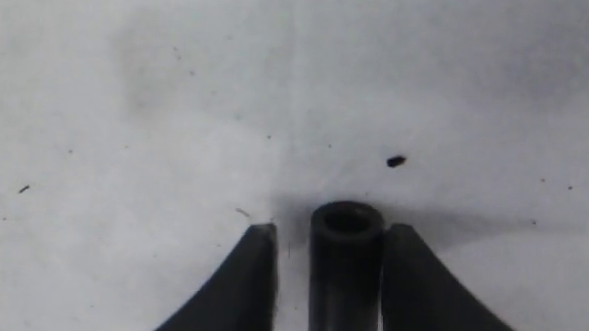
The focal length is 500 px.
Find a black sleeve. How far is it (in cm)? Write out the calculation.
Location: (345, 291)
Edges: (310, 279), (379, 280)
Size in pixels = √((379 - 310)² + (280 - 279)²) = 69 px
Real size ≈ 1.5 cm
Depth = focal length × real size / size in pixels = 500 × 1.5 / 69 = 10.9 cm
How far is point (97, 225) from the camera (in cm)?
13.7
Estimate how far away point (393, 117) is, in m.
0.120
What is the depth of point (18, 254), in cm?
14.2
